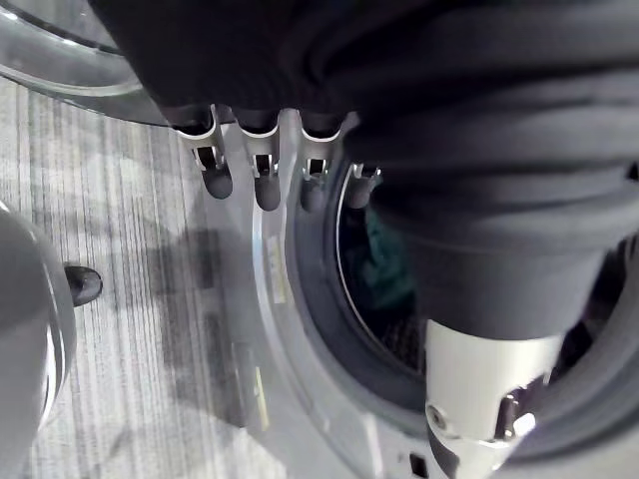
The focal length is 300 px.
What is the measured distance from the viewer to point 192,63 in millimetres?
63

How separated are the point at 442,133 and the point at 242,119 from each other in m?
0.087

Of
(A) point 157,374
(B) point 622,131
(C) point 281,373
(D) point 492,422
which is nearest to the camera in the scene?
(B) point 622,131

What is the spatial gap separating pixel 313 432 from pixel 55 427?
1.326ft

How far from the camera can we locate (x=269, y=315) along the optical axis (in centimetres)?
42.7

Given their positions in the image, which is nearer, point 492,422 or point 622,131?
point 622,131

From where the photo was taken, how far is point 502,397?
0.067 metres

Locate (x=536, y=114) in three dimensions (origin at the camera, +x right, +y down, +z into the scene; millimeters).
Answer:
(30, -19, 43)

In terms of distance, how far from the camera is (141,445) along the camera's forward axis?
1.638 ft

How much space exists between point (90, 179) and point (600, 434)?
2.273 ft

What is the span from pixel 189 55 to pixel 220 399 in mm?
632

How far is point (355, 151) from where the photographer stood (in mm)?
67

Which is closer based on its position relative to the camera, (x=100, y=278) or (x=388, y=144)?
(x=388, y=144)

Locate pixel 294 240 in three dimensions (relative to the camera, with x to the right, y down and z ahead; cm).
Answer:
(-4.1, -1.0, 37.5)

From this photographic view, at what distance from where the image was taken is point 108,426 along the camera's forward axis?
18.92 inches

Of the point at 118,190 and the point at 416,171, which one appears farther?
the point at 118,190

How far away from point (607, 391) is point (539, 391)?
0.145 meters

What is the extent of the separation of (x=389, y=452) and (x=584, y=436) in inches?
5.81

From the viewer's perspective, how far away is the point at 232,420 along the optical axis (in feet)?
1.895

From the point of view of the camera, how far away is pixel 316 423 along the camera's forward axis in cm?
34.8

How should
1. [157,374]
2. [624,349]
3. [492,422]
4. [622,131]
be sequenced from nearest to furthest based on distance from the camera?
[622,131]
[492,422]
[624,349]
[157,374]

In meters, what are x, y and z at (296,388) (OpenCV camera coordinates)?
(-0.039, 0.175, 0.378)

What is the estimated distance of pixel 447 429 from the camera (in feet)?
0.258
